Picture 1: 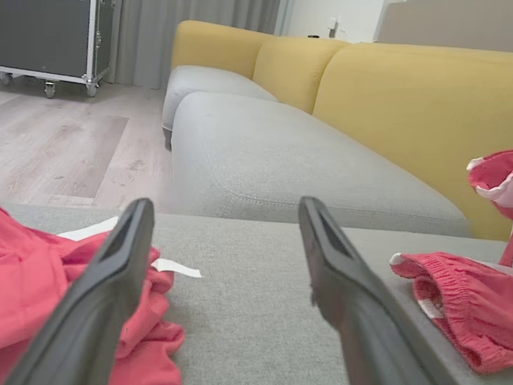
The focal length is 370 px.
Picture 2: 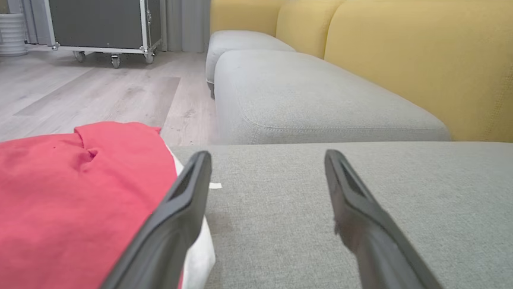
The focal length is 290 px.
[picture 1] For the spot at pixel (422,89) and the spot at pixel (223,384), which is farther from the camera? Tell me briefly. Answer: The spot at pixel (422,89) is farther.
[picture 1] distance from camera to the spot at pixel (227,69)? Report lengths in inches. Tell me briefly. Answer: 107.8 in, roughly.
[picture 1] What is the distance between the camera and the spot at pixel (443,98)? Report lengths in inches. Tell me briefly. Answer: The depth is 38.5 in.
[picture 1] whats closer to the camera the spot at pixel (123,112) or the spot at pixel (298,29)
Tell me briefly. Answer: The spot at pixel (123,112) sits closer.
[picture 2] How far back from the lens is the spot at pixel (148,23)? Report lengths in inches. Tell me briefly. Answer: Somewhere near 94.9 in.
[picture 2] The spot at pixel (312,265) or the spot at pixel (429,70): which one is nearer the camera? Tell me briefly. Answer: It's the spot at pixel (312,265).
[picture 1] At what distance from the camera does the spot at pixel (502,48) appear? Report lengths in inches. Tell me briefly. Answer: Roughly 47.0 in from the viewpoint.
